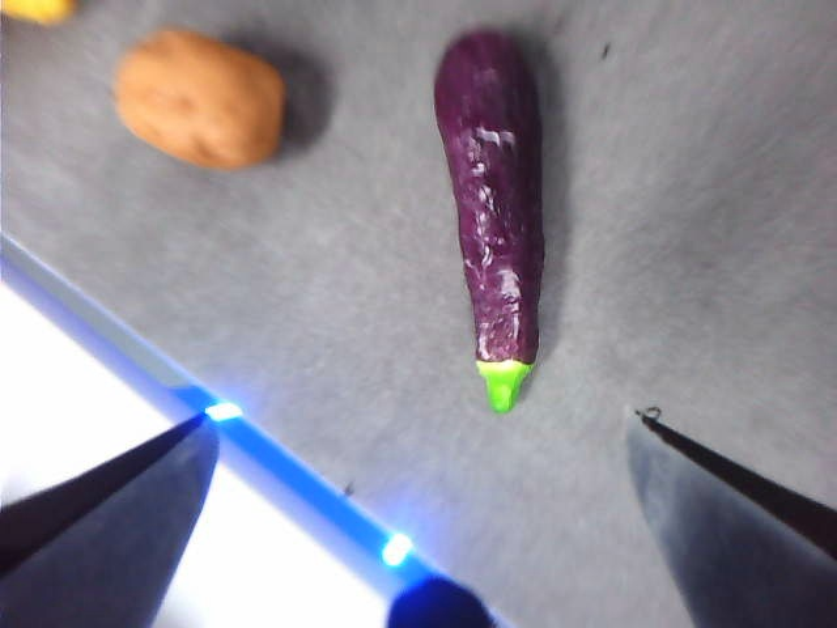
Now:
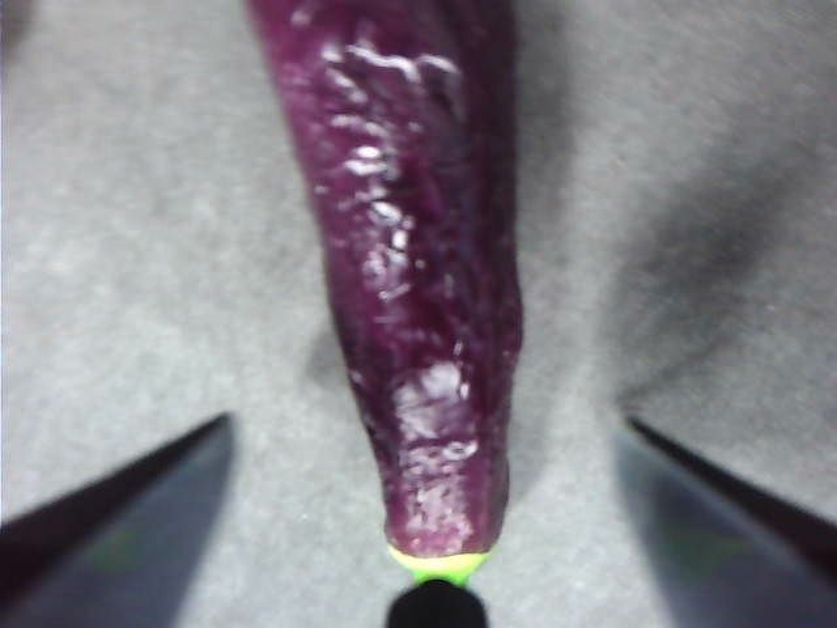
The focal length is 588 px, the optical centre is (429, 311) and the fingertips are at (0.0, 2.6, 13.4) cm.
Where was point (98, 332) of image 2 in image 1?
[335, 273]
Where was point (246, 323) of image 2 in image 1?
[409, 265]
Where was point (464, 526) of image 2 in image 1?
[513, 344]
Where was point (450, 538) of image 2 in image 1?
[506, 350]
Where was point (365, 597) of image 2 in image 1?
[459, 421]
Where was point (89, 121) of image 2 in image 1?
[347, 170]
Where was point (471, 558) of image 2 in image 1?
[517, 366]
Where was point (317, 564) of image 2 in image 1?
[434, 401]
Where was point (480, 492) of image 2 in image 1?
[521, 326]
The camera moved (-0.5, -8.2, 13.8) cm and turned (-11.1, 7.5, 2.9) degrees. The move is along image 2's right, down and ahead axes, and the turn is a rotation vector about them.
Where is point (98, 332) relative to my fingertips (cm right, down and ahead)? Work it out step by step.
In image 1: (335, 273)
Lens distortion: small
Without the rotation = (335, 273) rotated by (11.1, -7.5, -2.9) degrees = (244, 160)
Parallax in y = 160 − 332 = -172 px
Pixels from centre = 160 − 311 = -151 px
Depth = (focal length × move down − pixels from centre × move ahead) / parallax = (588 × (-8.2) − (-151) × 13.8) / (-172) = (-4821.6 − (-2083.8)) / (-172) = -2737.8 / (-172) = 15.9 cm
Right of the camera = (x − centre x) × depth / focal length = (98 − 429) × 15.9 / 588 = -9.0 cm
Down from the camera = (y − centre y) × depth / focal length = (332 − 311) × 15.9 / 588 = 0.6 cm
From the fingertips = (right, down, depth) − fingertips = (-9.0, 0.6, 15.9) − (0.0, 2.6, 13.4) = (-9.0, -2.0, 2.5) cm
Between the fingers? no
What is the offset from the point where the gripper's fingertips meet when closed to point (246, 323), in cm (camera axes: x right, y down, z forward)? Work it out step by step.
In image 1: (409, 265)
Lens distortion: small
Without the rotation = (409, 265) rotated by (11.1, -7.5, -2.9) degrees = (323, 149)
Parallax in y = 149 − 323 = -174 px
Pixels from centre = 149 − 311 = -162 px
Depth = (focal length × move down − pixels from centre × move ahead) / parallax = (588 × (-8.2) − (-162) × 13.8) / (-174) = (-4821.6 − (-2235.6)) / (-174) = -2586 / (-174) = 14.9 cm
Right of the camera = (x − centre x) × depth / focal length = (246 − 429) × 14.9 / 588 = -4.6 cm
Down from the camera = (y − centre y) × depth / focal length = (323 − 311) × 14.9 / 588 = 0.3 cm
From the fingertips = (right, down, depth) − fingertips = (-4.6, 0.3, 14.9) − (0.0, 2.6, 13.4) = (-4.6, -2.3, 1.5) cm
Between the fingers? no
